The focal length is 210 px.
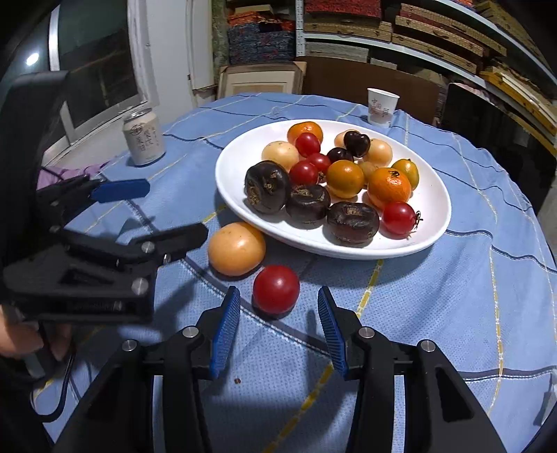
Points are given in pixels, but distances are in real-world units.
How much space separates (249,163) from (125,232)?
0.534ft

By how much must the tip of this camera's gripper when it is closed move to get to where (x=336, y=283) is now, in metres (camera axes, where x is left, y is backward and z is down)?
(-0.042, -0.026, -0.002)

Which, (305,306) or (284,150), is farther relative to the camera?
(284,150)

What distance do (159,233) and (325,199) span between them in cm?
12.7

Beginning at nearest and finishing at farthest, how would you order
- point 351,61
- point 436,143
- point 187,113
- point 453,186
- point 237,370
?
point 237,370
point 453,186
point 436,143
point 187,113
point 351,61

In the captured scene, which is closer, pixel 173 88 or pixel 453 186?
pixel 453 186

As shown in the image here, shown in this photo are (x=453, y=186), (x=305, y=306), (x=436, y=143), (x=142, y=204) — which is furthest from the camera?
(x=436, y=143)

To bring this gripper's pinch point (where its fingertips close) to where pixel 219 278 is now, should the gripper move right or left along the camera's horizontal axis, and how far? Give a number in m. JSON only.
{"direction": "left", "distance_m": 0.047}

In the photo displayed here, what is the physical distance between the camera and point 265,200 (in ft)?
0.544

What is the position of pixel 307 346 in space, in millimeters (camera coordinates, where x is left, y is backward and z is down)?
(-18, -125, 70)

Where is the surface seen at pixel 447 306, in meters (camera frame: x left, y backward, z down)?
(-0.137, -0.129, 0.056)

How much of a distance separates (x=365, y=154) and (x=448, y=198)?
111 millimetres

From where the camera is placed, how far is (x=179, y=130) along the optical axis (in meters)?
0.383

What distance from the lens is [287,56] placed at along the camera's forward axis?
106.3cm

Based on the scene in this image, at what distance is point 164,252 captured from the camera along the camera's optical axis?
9.9 centimetres

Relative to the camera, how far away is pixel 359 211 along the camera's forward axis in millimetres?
162

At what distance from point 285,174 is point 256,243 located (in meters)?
0.056

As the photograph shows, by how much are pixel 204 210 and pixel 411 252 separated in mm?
192

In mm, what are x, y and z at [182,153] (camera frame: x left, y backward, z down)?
(161, -310, -139)

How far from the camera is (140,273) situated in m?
0.080

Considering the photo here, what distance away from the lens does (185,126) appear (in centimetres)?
39.6

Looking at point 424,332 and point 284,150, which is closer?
point 424,332

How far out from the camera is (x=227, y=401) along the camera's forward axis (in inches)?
3.89

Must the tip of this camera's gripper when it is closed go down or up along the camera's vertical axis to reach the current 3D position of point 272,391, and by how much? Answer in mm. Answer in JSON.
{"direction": "down", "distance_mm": 55}

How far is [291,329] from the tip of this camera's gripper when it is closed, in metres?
0.026

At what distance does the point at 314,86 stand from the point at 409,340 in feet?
4.559

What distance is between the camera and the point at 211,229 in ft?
0.631
